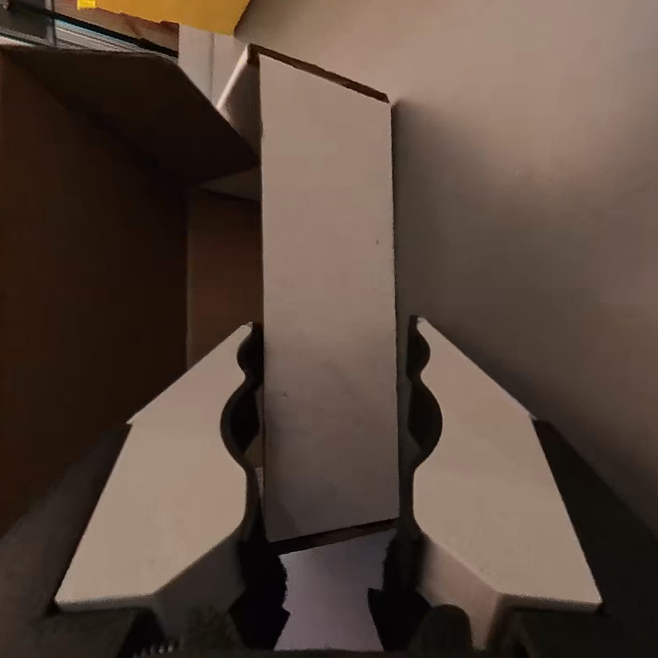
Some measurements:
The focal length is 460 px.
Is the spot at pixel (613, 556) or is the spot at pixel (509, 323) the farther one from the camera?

The spot at pixel (509, 323).

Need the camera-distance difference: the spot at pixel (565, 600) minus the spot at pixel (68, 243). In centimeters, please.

-10.5 cm.

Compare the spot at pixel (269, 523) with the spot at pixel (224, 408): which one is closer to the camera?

The spot at pixel (224, 408).

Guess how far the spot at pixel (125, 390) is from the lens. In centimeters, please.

18.8 cm.

